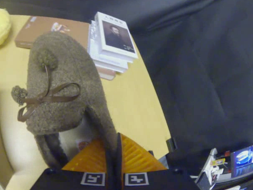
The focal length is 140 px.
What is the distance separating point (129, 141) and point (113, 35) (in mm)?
511

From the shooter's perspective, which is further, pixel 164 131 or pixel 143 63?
pixel 143 63

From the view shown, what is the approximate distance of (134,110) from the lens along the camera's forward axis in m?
0.56

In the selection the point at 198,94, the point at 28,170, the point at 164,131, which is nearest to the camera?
the point at 28,170

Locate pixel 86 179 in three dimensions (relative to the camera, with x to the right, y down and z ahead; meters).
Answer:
(-0.022, 0.058, 0.065)

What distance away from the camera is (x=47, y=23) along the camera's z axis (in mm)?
405

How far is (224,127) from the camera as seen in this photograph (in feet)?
2.55

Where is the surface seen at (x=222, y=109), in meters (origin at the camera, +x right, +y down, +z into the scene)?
(0.673, 0.127, 0.787)

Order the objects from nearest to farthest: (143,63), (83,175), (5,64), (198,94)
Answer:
(83,175) → (5,64) → (143,63) → (198,94)

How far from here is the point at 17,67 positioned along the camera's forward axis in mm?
331

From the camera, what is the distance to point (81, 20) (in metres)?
0.69

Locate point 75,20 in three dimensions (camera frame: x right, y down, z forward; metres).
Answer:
(-0.307, -0.519, 0.680)

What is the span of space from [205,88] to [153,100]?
0.49 meters

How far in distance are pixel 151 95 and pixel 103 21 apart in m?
0.46

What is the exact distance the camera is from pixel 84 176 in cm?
6.7

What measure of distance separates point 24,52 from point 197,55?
1.02m

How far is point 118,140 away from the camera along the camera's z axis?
0.423 ft

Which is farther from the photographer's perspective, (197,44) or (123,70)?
(197,44)

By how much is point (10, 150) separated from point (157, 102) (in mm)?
640

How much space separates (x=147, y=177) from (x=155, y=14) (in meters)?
0.96

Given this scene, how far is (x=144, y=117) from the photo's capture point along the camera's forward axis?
57.5 cm

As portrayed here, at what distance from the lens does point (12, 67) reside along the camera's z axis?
1.053 feet
